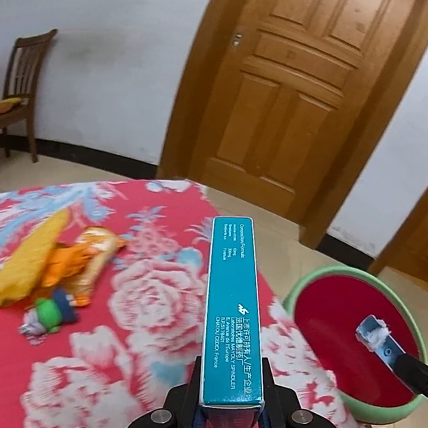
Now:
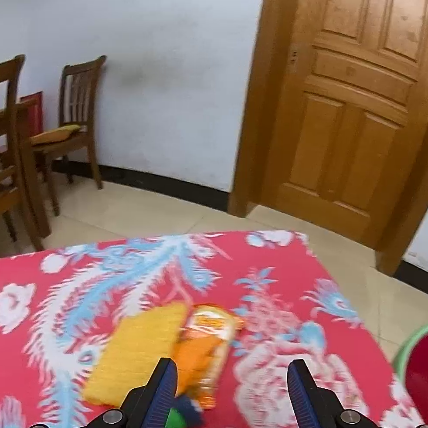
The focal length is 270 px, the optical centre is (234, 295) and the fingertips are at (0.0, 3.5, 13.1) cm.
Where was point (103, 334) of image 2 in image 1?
[11, 255]
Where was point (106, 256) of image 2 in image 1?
[24, 199]
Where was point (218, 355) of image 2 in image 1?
[95, 262]
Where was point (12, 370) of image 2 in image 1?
out of view
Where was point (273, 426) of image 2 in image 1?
[141, 326]
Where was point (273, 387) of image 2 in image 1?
[145, 294]
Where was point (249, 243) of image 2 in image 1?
[147, 188]
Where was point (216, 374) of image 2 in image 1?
[92, 279]
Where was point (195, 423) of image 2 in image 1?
[69, 318]
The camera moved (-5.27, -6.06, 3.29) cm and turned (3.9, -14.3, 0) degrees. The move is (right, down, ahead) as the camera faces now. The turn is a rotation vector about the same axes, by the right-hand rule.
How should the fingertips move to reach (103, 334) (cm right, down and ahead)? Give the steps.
Same point in image 1: (11, 255)
Lens distortion: too large to triangulate
Estimated depth ≈ 22.4 cm
Right of the camera ≈ -12.0 cm
Down from the camera ≈ 3.5 cm
From the fingertips = (right, down, depth) − fingertips = (-12.0, 3.5, 22.4) − (0.0, 3.5, 13.1) = (-12.0, 0.0, 9.3) cm
Would closing now pinch that exact spot? no
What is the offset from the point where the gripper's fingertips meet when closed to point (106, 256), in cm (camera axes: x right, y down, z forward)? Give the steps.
Same point in image 1: (24, 199)
Lens distortion: too large to triangulate
Estimated depth ≈ 29.6 cm
Right of the camera ≈ -15.4 cm
Down from the camera ≈ -4.7 cm
From the fingertips = (right, down, depth) − fingertips = (-15.4, -4.7, 29.6) − (0.0, 3.5, 13.1) = (-15.4, -8.2, 16.5) cm
Would closing now pinch that exact spot? no
